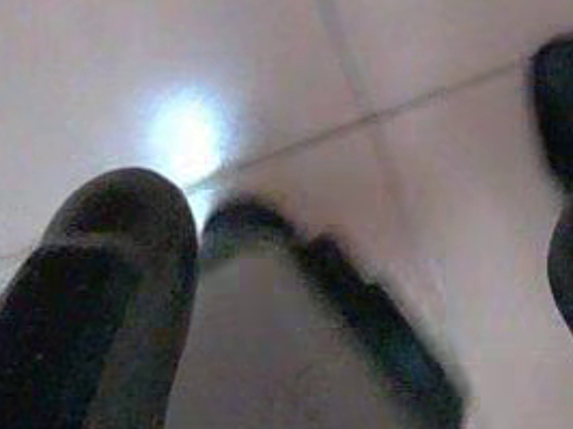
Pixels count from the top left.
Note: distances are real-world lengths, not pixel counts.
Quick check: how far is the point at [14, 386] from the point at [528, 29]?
0.577 meters
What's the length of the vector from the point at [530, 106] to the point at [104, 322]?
0.566 meters
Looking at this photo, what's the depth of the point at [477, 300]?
0.613 meters
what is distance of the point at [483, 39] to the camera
0.590 meters
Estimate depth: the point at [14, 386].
0.065 meters
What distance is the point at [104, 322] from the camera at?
0.071 meters
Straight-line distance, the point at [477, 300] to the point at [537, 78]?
0.160 meters
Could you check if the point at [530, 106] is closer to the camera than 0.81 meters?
Yep
